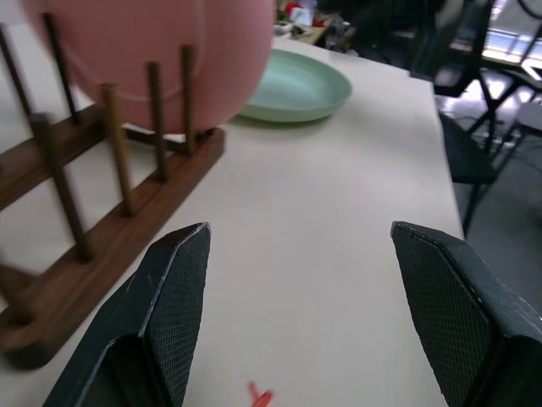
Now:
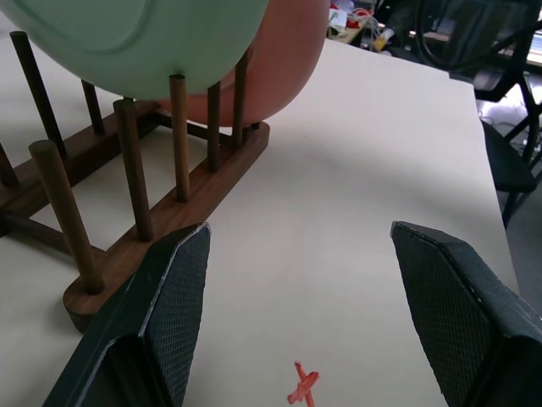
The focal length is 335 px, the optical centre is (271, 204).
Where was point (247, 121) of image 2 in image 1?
[199, 127]
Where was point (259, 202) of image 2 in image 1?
[214, 211]
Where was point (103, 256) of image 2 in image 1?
[35, 282]
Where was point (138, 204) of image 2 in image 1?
[76, 224]
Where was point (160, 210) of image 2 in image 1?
[103, 228]
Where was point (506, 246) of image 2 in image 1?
hidden
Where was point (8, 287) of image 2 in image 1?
out of view
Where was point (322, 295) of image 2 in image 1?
[278, 307]
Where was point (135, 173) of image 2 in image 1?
[65, 192]
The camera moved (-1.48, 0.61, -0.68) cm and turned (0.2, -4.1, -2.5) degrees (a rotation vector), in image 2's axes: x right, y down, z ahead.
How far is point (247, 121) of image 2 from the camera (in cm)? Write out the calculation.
In image 1: (199, 127)
Lens distortion: small
With the camera's turn undone = (199, 127) rotated by (-0.2, 4.1, 2.5) degrees = (227, 127)
Disparity in x = 227 - 247 = -20 px
Pixels from centre = 227 - 271 = -44 px
Depth = (focal length · move right - pixels from centre · move ahead) / disparity = (335 · (-1.48) - (-44) · (-0.68)) / (-20) = (-495.8 - 29.92) / (-20) = -525.72 / (-20) = 26.3 cm
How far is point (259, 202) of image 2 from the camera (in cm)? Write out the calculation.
In image 1: (214, 211)
Lens distortion: small
With the camera's turn undone = (214, 211) rotated by (-0.2, 4.1, 2.5) degrees = (238, 210)
Disparity in x = 238 - 259 = -21 px
Pixels from centre = 238 - 271 = -33 px
Depth = (focal length · move right - pixels from centre · move ahead) / disparity = (335 · (-1.48) - (-33) · (-0.68)) / (-21) = (-495.8 - 22.44) / (-21) = -518.24 / (-21) = 24.7 cm
